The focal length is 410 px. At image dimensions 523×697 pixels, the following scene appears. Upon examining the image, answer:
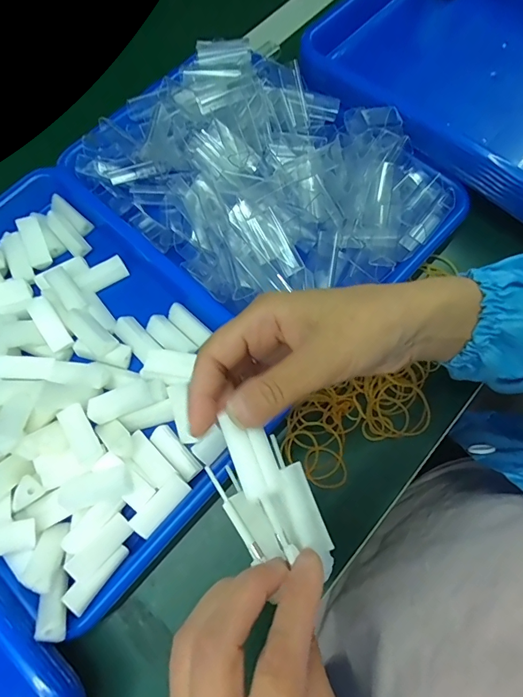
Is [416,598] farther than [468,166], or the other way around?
[468,166]

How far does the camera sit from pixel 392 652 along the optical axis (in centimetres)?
23.5

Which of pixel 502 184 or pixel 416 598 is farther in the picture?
pixel 502 184

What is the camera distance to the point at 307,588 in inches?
6.94

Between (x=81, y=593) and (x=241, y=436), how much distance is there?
0.169 meters

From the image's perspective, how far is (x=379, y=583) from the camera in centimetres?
30.2

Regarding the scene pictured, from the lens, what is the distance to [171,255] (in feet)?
1.196

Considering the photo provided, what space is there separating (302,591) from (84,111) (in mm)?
1364

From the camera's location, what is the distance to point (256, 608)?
172 mm

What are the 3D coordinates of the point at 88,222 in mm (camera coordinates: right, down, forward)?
(-163, -119, 386)

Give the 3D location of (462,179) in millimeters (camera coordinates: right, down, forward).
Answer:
(185, -155, 376)

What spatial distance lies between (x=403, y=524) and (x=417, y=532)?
48 millimetres

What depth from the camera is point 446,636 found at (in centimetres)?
21.7

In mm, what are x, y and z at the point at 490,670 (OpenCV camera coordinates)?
(107, 150, 191)

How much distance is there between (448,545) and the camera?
273mm

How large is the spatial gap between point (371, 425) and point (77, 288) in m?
0.274

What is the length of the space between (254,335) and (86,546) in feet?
0.619

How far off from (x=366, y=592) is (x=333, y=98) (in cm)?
44.1

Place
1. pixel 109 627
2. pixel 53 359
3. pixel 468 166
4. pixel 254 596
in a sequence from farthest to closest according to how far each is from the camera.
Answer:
pixel 468 166
pixel 53 359
pixel 109 627
pixel 254 596

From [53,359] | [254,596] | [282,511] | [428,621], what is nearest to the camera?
[254,596]

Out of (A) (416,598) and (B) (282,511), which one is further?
(A) (416,598)

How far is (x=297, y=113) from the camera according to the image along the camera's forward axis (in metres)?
0.398

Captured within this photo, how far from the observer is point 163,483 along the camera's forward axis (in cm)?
29.8
